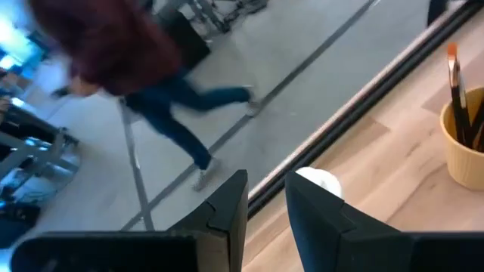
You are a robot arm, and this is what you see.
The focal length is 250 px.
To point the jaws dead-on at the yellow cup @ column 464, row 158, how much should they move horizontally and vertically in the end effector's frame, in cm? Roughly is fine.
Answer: To line the gripper up with the yellow cup @ column 464, row 158 in its own frame, it should move 20 cm to the right and 4 cm down.
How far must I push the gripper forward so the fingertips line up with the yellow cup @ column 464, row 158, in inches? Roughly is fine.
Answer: Roughly 5 in ahead of the tips.
